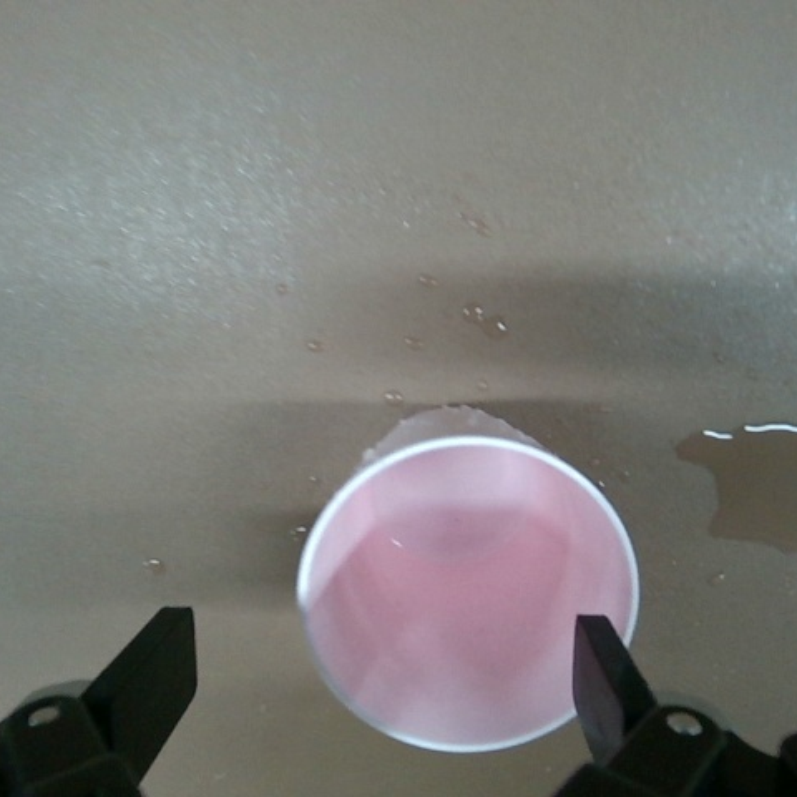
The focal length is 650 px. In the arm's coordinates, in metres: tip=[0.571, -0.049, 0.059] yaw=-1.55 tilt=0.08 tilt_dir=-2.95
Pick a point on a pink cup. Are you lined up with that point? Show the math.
Pink cup: pixel (440, 640)
Spot straight below the gripper: (391, 577)
Offset right in the image ~ 0.015 m
Offset up in the image ~ -0.015 m
Image right, in the arm's axes = (cos(yaw), sin(yaw)) = (cos(-1.55), sin(-1.55)) = (0.021, -1.000)
Image up, in the arm's axes = (-sin(yaw), cos(yaw)) = (1.000, 0.021)
Move = offset right * image right + offset up * image up = 0.015 * (0.021, -1.000) + (-0.015) * (1.000, 0.021) = (-0.015, -0.015) m
Target = tip + move = (0.571, -0.049) + (-0.015, -0.015) = (0.556, -0.064) m
Distance to move = sqrt((-0.015)**2 + (-0.015)**2) = 0.021 m
Lined up (within 0.02 m)? 0.021 >= 0.02, so no
